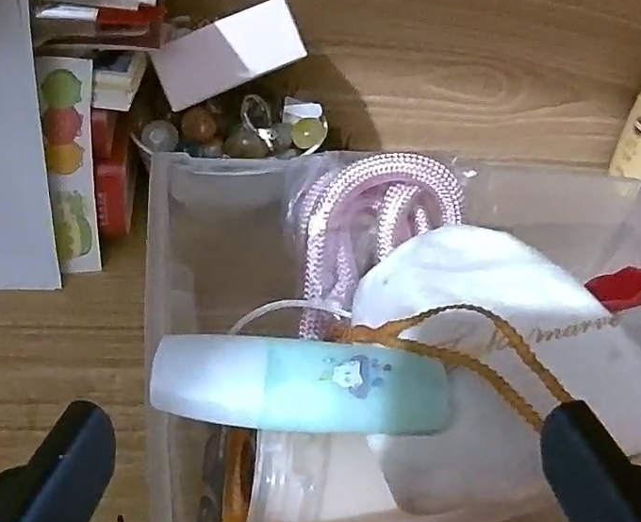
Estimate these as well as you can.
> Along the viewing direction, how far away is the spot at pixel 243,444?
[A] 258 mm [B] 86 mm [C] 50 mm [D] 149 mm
D
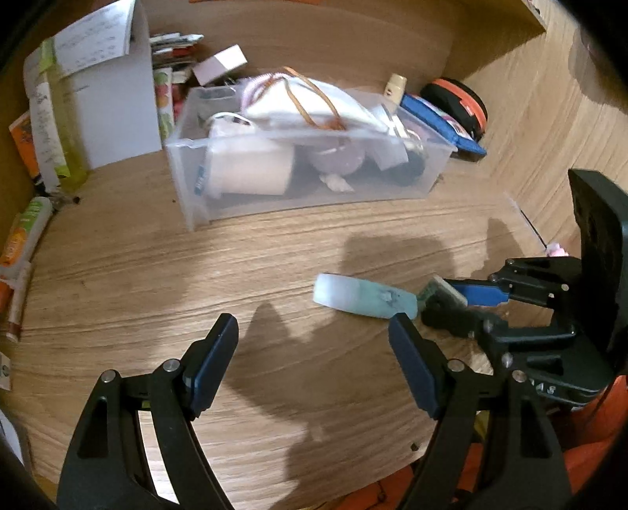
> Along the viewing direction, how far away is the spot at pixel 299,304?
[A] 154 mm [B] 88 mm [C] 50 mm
A
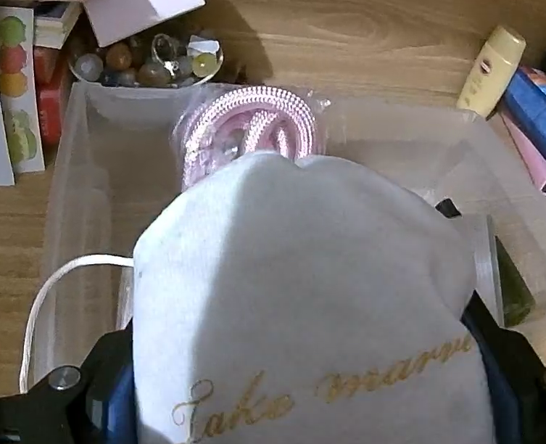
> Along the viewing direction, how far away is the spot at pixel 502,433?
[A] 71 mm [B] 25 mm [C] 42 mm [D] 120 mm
A
